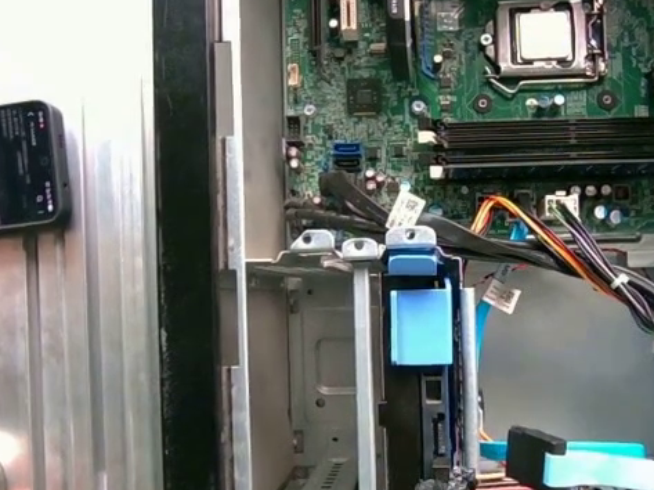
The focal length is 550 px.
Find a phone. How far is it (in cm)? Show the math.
Position in the image: (10, 166)
Edge pixels: (5, 103), (21, 227)
Apparent size = sqrt((21 - 5)^2 + (227 - 103)^2) = 125 px
True size: about 7.8 cm
Distance = focal length * true size / apparent size = 550 * 7.8 / 125 = 34.3 cm
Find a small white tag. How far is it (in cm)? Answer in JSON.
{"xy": [405, 208], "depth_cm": 25.7}
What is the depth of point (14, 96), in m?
0.352
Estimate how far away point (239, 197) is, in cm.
18.0
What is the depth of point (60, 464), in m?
0.351
